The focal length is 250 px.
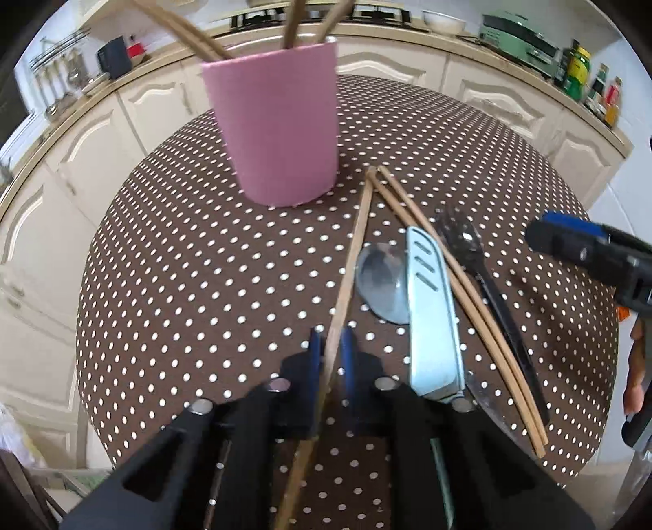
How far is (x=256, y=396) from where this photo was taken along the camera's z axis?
0.242ft

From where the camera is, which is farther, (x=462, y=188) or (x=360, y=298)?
(x=462, y=188)

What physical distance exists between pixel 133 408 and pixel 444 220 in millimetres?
239

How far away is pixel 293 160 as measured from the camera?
0.448ft

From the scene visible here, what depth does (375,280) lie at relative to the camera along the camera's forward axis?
0.14 m

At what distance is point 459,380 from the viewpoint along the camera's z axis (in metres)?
0.10

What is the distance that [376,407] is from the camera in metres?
0.07

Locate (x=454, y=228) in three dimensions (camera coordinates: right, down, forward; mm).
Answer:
(87, -30, 155)

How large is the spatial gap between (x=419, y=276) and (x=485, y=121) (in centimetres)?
31.5

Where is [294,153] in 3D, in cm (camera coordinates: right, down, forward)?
(-1.9, -6.9, 13.2)

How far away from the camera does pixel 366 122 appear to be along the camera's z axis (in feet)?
0.76

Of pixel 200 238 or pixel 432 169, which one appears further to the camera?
pixel 432 169

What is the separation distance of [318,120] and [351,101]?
0.20 metres

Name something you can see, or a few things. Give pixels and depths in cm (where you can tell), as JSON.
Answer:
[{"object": "pink cup", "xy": [277, 126], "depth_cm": 11.5}, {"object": "single wooden chopstick", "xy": [351, 261], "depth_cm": 14.5}, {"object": "light blue knife", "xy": [432, 310], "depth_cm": 11.9}, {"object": "black-handled fork", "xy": [477, 265], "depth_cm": 14.1}, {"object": "green appliance", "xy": [518, 41]}, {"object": "polka-dot table", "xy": [183, 285], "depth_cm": 14.3}]

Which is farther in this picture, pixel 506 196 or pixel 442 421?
pixel 506 196

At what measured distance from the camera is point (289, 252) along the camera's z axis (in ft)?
0.50

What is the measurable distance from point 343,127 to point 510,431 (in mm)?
286

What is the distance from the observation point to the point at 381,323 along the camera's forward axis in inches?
5.07
